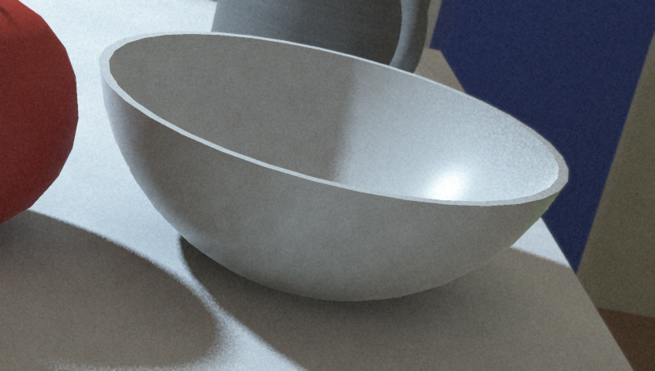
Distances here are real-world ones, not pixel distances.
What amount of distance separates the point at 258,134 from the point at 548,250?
0.110 meters

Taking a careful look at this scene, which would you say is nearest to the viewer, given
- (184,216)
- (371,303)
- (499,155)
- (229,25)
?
(184,216)

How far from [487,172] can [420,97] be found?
0.040 meters

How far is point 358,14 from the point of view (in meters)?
0.598

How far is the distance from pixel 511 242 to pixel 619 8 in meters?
1.551

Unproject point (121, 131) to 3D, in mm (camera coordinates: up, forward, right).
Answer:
(15, 416, -57)

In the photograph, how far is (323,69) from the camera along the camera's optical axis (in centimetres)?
51.3

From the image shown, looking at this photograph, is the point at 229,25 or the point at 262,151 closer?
the point at 262,151

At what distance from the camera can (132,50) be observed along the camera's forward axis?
464mm

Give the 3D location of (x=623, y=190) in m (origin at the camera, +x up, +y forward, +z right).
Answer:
(-0.010, 3.060, 0.603)

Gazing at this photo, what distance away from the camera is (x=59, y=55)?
40.3 cm

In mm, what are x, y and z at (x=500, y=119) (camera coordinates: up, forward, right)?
(22, 490, 56)

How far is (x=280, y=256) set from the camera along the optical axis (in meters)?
0.403

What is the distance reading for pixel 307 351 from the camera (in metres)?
0.400

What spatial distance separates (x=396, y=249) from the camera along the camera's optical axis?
39.7 cm

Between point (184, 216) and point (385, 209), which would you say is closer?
point (385, 209)

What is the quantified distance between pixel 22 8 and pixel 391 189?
0.149 metres

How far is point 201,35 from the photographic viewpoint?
49.3cm

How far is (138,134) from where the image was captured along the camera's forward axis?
0.406 metres

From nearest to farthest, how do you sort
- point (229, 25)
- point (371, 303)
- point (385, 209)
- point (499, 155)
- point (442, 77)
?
1. point (385, 209)
2. point (371, 303)
3. point (499, 155)
4. point (229, 25)
5. point (442, 77)

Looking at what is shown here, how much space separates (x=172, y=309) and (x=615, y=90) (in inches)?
63.84

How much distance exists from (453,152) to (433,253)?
0.100m
